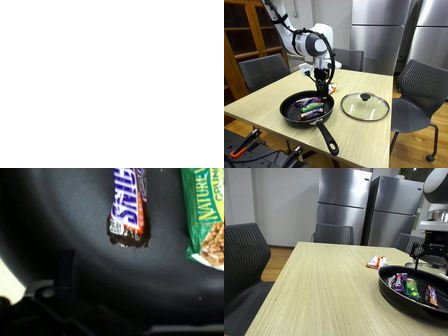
> So how far away from us is the surface at (187,192) in this picture?
It's roughly 21.6 centimetres from the lens.
> So how far away from us is the surface at (139,179) in this picture?
It's roughly 21.0 centimetres from the lens.
> So how far away from us is the green bar at (213,173) in this picture?
It's roughly 20.2 centimetres from the lens.
> So how far away from us is the surface at (211,312) in this picture?
It's roughly 23.5 centimetres from the lens.
> So how far away from us is the surface at (58,205) in this picture?
It's roughly 23.6 centimetres from the lens.
> So how far away from us is the surface at (66,233) in this picture?
It's roughly 24.1 centimetres from the lens.
> What is the distance between the surface at (90,168) and the surface at (139,179), measured point to point?
Somewhere around 4.2 centimetres.
> What distance separates the surface at (90,168) from the camera?
Close to 22.9 centimetres.
